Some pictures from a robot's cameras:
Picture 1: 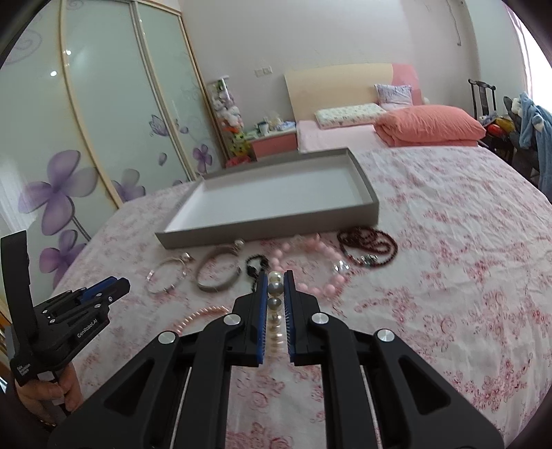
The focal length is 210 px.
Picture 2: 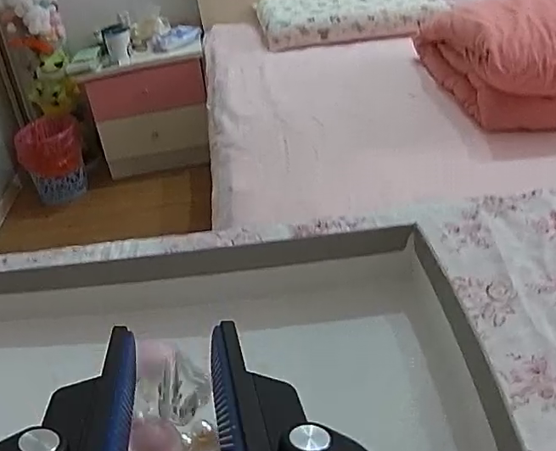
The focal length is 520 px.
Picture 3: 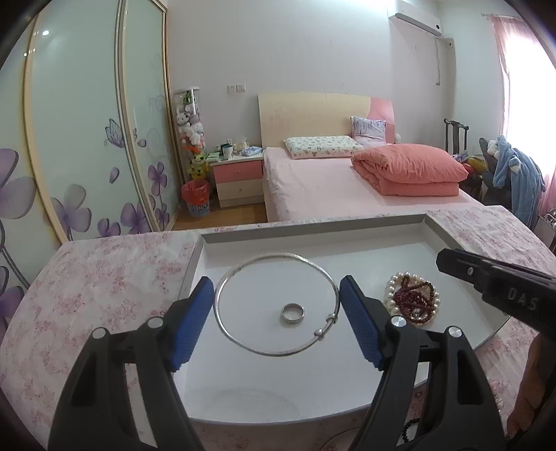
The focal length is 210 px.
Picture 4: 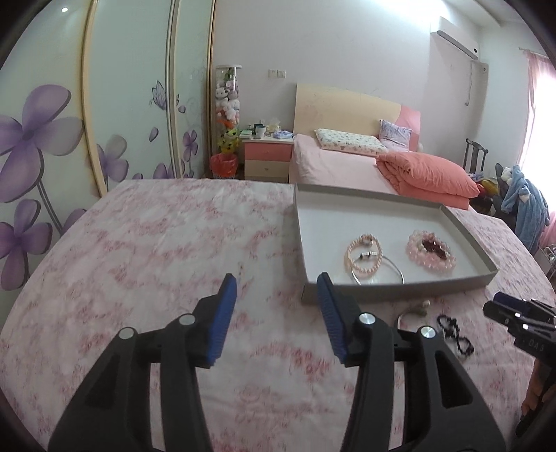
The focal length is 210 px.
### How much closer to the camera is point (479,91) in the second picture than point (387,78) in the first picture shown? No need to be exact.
54 centimetres.

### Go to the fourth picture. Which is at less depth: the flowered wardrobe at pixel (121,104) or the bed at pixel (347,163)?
The flowered wardrobe.

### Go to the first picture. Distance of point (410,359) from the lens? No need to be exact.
5 centimetres.

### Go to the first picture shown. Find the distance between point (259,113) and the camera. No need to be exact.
213 centimetres.

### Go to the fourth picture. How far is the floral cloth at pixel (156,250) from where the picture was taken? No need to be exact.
25 centimetres.

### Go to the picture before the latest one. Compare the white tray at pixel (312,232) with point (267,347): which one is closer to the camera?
Point (267,347).

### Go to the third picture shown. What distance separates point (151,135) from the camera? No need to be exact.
140 centimetres.

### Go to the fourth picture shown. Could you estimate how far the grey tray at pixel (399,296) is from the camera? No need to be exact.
20 centimetres.

